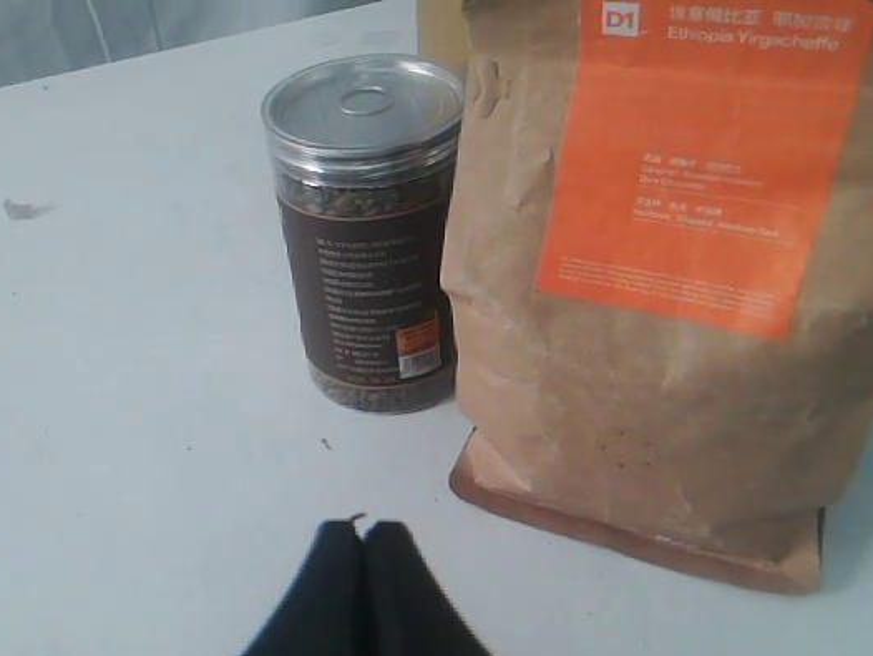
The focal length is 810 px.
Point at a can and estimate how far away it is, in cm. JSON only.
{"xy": [364, 125], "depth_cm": 27.3}
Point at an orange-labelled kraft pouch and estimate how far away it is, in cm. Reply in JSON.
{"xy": [666, 248], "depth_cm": 21.2}
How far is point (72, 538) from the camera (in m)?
0.30
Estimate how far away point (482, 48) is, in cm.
22.0
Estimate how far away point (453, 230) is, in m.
0.24
